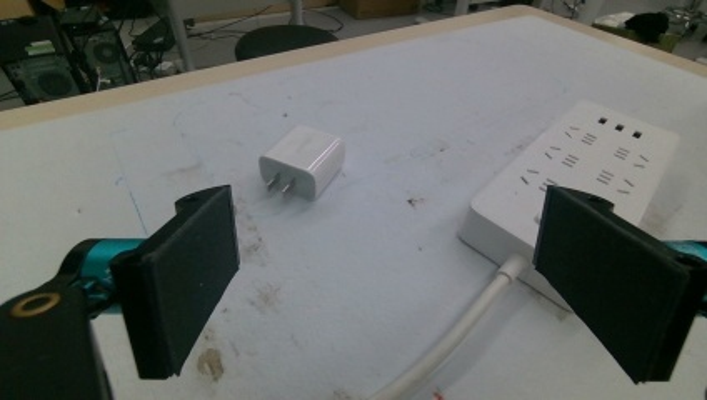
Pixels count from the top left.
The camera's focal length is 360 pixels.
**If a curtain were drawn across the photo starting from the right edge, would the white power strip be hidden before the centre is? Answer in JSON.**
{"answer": "yes"}

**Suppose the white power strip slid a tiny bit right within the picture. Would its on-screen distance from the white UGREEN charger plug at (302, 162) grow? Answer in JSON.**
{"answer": "yes"}

